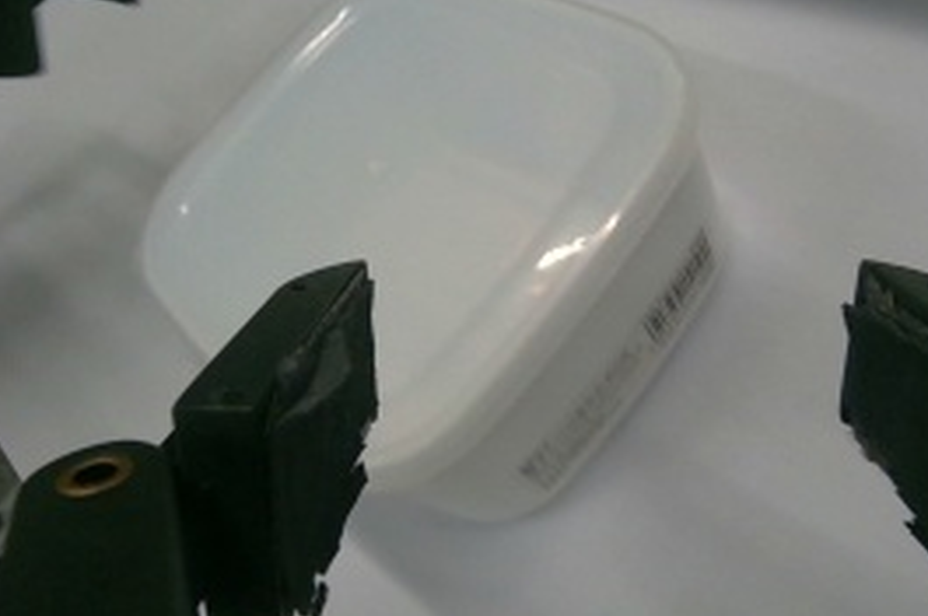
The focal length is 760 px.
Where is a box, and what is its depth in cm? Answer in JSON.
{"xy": [442, 218], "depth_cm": 15.8}
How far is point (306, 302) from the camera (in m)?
0.087
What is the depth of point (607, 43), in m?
0.161
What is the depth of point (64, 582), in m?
0.055
